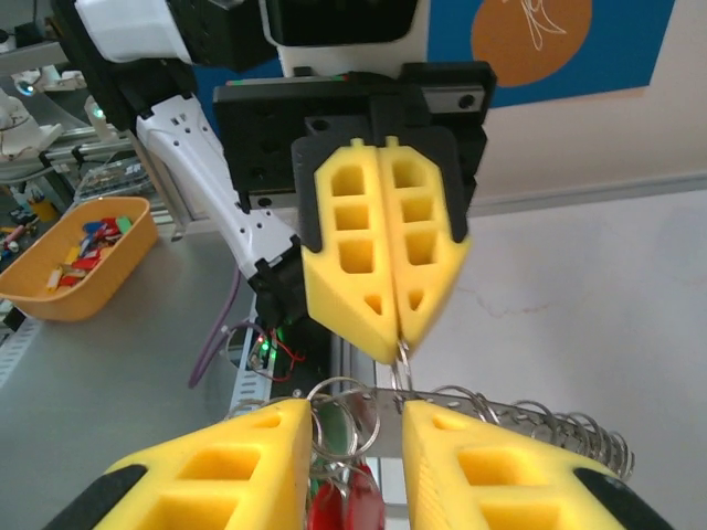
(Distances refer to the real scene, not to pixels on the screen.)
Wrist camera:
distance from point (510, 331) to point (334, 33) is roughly 0.468 m
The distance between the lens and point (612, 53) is 0.620 m.
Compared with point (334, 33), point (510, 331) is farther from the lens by 0.397 m.
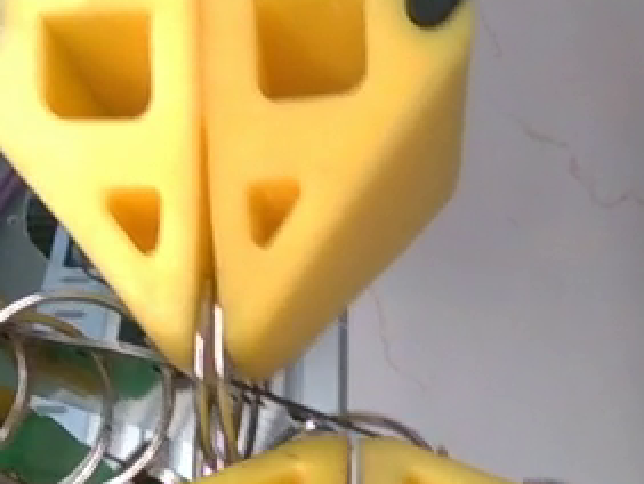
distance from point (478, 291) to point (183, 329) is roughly 0.443 m
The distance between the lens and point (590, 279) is 0.513 m.
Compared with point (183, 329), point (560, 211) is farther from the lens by 0.458 m.
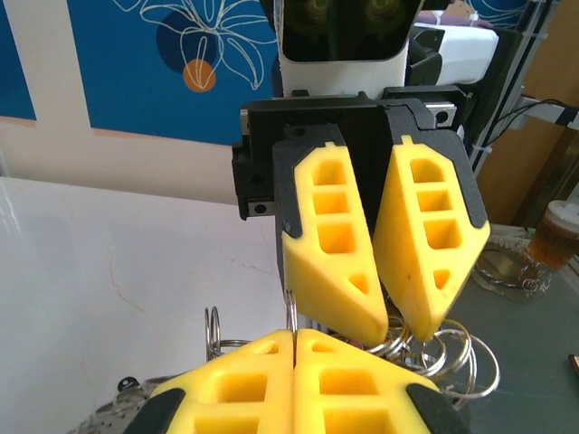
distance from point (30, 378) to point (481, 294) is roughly 0.700 m
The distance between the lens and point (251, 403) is 0.060 m.
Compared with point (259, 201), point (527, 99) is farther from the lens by 0.465 m.
